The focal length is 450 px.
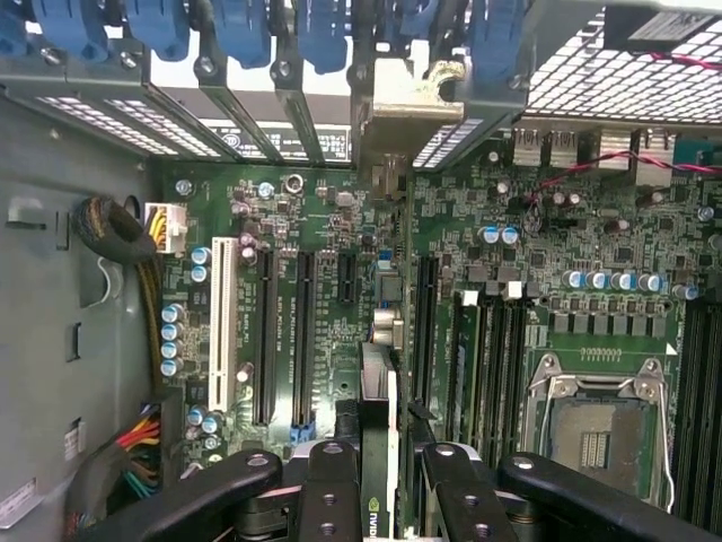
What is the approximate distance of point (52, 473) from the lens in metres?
0.161

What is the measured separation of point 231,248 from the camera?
0.214m

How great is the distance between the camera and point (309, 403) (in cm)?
23.0

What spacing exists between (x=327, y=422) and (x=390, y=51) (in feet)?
0.593

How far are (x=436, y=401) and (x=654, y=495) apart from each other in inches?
5.14

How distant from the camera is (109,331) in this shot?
0.195m

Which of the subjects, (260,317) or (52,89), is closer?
(52,89)

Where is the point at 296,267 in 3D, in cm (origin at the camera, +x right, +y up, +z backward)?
(-3.3, 0.5, -22.7)

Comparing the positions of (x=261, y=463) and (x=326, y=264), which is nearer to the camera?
(x=261, y=463)

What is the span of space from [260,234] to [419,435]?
0.139 metres

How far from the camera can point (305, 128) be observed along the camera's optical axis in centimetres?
15.9

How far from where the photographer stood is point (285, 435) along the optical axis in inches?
9.16

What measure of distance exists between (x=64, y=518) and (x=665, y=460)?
28.2 centimetres

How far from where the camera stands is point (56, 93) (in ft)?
0.411

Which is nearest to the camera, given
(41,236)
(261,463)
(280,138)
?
(261,463)

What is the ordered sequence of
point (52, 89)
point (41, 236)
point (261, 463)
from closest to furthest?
point (261, 463)
point (52, 89)
point (41, 236)

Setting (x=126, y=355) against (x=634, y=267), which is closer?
(x=126, y=355)

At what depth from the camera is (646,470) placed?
23.6 cm

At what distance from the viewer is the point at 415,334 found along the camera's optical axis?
0.229 m

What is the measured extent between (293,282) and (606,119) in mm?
162

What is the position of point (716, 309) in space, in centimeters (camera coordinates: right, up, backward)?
(17.9, -1.7, -22.0)

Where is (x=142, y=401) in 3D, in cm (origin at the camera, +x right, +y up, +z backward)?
(-10.4, -6.0, -21.0)

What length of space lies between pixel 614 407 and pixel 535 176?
0.422 feet
